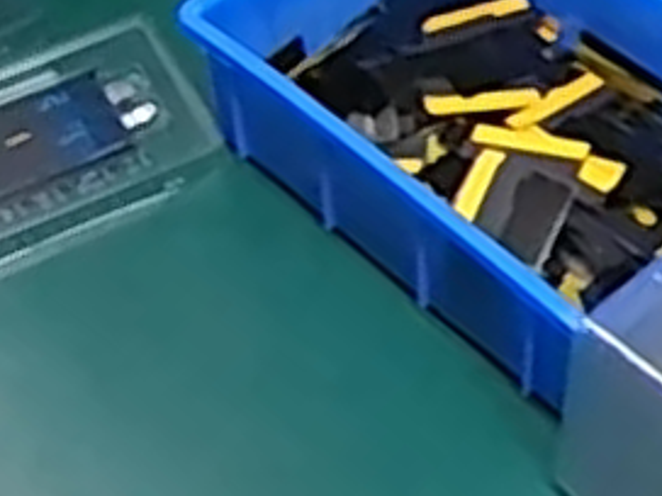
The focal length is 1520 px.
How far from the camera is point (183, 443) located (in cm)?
49.7

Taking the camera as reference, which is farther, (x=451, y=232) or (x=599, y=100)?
(x=599, y=100)

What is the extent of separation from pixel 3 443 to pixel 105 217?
0.316 ft

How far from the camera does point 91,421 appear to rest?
0.500 metres

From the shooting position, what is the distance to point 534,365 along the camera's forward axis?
0.487m

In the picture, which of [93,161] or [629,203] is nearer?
[629,203]

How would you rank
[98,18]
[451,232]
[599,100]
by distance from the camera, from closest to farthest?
1. [451,232]
2. [599,100]
3. [98,18]

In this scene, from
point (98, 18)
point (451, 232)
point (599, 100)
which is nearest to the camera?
point (451, 232)

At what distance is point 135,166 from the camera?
56.2cm

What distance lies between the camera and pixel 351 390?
1.653 feet

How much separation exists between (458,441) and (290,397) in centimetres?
5.7

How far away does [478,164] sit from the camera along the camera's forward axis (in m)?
0.519

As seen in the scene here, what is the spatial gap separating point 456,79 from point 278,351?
118 mm

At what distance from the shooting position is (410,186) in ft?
1.650

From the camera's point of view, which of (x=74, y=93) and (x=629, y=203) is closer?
(x=629, y=203)

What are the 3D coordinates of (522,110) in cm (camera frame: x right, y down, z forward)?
(6.7, -4.8, 53.6)

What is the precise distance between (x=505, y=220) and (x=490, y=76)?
67 millimetres

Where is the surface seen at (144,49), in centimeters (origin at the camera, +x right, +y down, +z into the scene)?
(-7.2, -7.7, 58.7)

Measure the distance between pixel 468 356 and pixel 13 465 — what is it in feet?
0.500

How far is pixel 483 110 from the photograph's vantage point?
1.761ft

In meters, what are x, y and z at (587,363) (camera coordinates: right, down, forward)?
(0.069, 0.031, 0.417)

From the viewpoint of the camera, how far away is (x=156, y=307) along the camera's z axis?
0.525 meters

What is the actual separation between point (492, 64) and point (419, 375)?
0.402 feet
